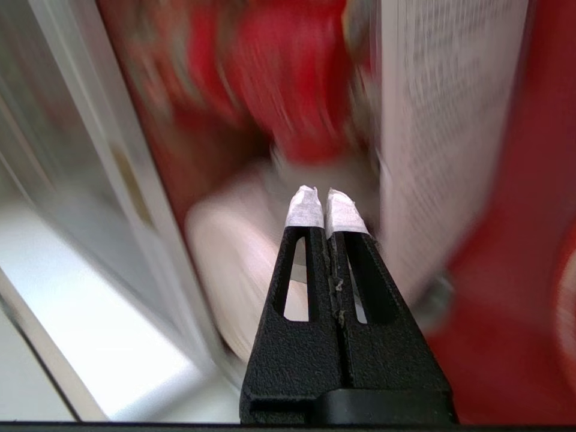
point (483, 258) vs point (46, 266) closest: Point (483, 258).
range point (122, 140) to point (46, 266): 721 mm.
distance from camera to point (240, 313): 476 mm.
